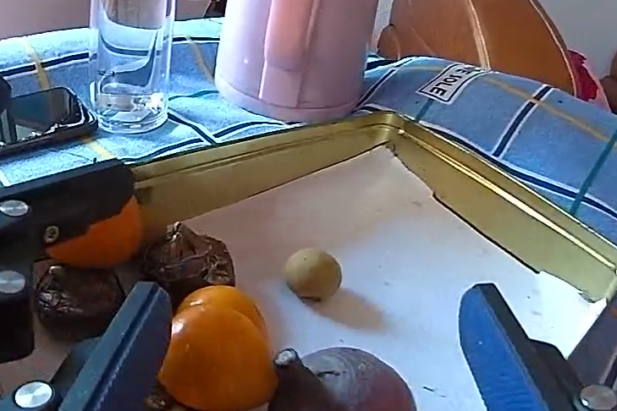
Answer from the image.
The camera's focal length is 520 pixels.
Operator: Which way would a fan aimed from the small yellowish fruit at (313,273) at the orange at (218,352) push the air, right or left as seen by the camera?
Robot: left
Operator: Suppose someone exchanges the positions of the orange at (218,352) and the small yellowish fruit at (313,273); where would the orange at (218,352) sit relative to the small yellowish fruit at (313,273) in the photo, right or left?
Robot: right
